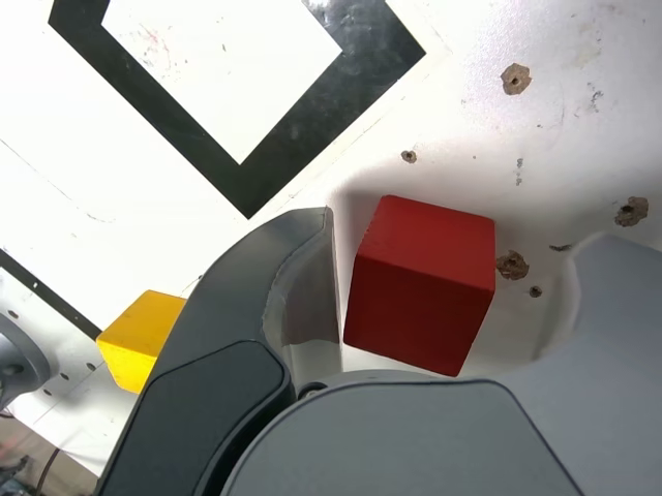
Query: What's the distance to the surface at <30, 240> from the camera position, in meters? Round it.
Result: About 0.24m.
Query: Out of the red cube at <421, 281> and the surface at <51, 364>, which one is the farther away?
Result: The surface at <51, 364>.
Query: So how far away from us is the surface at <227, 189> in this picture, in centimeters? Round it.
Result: About 17cm.
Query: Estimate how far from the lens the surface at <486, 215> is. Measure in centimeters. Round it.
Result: About 14cm.
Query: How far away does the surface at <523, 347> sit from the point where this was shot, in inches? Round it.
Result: About 7in.
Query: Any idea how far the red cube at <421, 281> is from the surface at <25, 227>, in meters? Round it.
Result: About 0.24m.
